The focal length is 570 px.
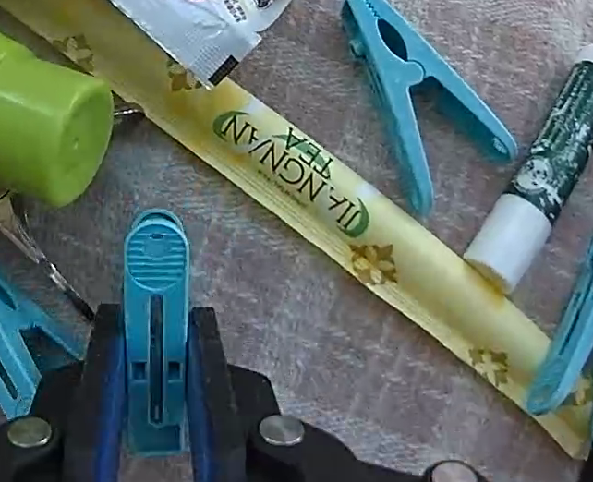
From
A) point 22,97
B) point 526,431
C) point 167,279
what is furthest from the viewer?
point 526,431

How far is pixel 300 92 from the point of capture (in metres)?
0.138

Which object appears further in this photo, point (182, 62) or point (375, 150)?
point (375, 150)

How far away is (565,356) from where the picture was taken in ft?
0.393

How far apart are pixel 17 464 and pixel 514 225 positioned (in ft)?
0.367

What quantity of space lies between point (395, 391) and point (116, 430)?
0.073 meters

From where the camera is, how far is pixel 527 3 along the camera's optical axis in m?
0.145

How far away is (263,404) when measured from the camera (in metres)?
0.094

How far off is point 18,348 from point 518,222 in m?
0.117

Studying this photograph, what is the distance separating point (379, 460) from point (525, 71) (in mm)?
107

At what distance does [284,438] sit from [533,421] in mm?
87

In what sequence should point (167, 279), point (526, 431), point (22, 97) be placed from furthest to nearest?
point (526, 431) → point (167, 279) → point (22, 97)

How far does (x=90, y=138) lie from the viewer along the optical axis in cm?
10.6

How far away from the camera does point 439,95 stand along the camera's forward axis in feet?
0.437

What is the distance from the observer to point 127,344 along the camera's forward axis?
0.111 m

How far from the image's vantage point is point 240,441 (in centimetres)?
8.4

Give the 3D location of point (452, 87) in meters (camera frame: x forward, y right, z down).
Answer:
(0.130, 0.038, -0.035)

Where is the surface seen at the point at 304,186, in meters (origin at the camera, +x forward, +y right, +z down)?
(0.127, 0.002, -0.012)

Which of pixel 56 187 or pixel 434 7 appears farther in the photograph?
pixel 434 7

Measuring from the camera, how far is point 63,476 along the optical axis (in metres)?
0.071

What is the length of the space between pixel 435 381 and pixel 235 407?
0.064m

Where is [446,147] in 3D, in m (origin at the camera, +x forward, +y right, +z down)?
(0.141, 0.039, -0.023)

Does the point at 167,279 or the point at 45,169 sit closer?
the point at 45,169
